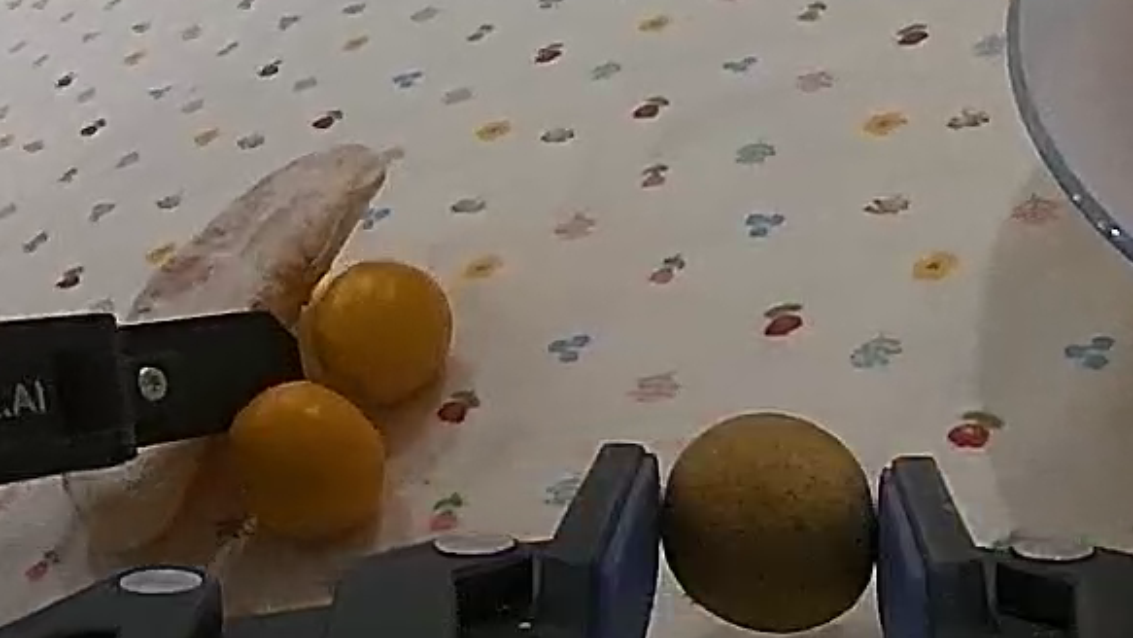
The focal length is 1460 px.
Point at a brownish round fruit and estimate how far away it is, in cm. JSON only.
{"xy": [768, 526], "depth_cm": 12.7}
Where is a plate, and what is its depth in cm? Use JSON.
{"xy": [1128, 59], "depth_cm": 22.5}
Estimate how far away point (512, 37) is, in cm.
34.6
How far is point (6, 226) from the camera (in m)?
0.332
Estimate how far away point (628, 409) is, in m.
0.224
